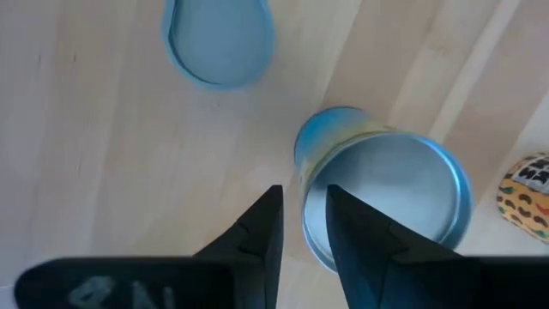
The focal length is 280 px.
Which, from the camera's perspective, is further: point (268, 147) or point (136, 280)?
point (268, 147)

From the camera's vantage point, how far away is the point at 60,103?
0.20m

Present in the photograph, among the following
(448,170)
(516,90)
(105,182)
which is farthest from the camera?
(105,182)

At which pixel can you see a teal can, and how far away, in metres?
[383, 197], 0.125 metres

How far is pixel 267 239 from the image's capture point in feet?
0.22

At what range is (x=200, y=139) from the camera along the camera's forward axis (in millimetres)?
209

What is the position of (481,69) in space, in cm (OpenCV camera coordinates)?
(14.1, -5.8, 19.0)

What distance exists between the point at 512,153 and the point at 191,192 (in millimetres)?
244

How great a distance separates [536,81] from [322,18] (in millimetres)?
154

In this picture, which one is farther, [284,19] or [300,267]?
[300,267]

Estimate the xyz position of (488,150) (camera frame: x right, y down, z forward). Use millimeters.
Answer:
(157, -2, 204)

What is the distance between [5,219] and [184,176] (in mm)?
160

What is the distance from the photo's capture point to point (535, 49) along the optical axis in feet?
0.61

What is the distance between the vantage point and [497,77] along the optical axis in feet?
0.63

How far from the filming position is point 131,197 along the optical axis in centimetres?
22.3

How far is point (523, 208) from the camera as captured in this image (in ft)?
0.63

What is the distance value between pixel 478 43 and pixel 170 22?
0.20 meters

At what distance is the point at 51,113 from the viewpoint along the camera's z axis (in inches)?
8.16
